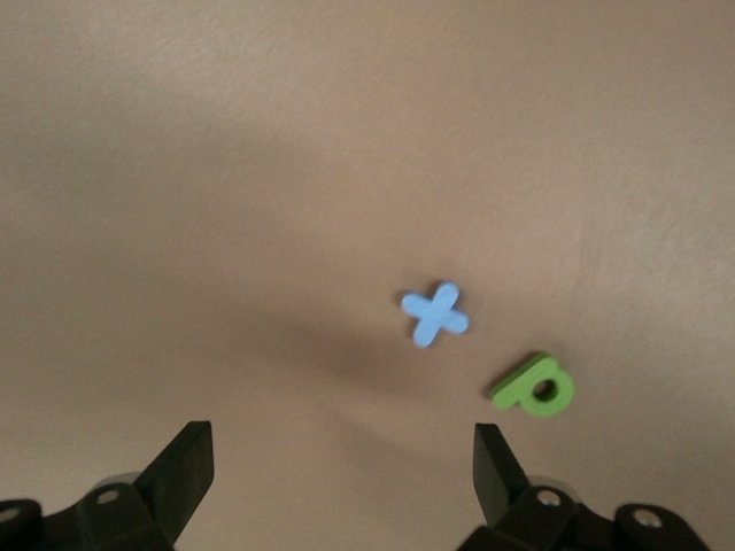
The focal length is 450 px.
How deep is the blue cross-shaped letter at x=435, y=315 relative to the fingertips, in the gripper's pointing direction (centimeters)?
3.1 cm
To get my fingers lined up with the blue cross-shaped letter at x=435, y=315, which way and how far do I move sideways (centimeters)?
Right by 3.8 cm
